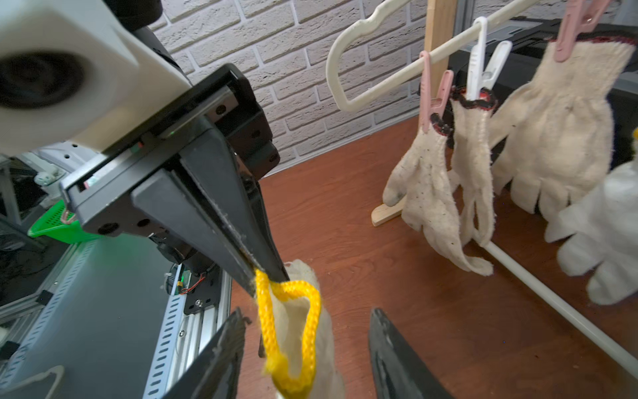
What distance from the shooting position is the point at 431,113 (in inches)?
10.04

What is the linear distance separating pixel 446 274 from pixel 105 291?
717 mm

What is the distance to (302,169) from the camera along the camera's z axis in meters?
0.618

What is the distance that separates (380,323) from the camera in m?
0.081

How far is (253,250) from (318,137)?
63.7cm

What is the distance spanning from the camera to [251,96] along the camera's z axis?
0.132 meters

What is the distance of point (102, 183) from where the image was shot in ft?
0.357

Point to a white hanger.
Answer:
(392, 82)

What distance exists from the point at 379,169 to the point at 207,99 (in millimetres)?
464

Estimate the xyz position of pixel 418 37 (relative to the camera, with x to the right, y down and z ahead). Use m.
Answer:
(0.301, -0.400, 0.606)

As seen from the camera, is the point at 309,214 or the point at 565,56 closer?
the point at 565,56

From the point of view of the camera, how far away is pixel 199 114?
117 millimetres

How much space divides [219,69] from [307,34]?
528 mm

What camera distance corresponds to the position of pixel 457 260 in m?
0.295

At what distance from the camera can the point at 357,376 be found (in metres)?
0.286

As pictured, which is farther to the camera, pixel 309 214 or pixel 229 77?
pixel 309 214

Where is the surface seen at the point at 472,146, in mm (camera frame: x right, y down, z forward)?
(188, -53, 254)

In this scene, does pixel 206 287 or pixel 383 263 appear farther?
pixel 206 287
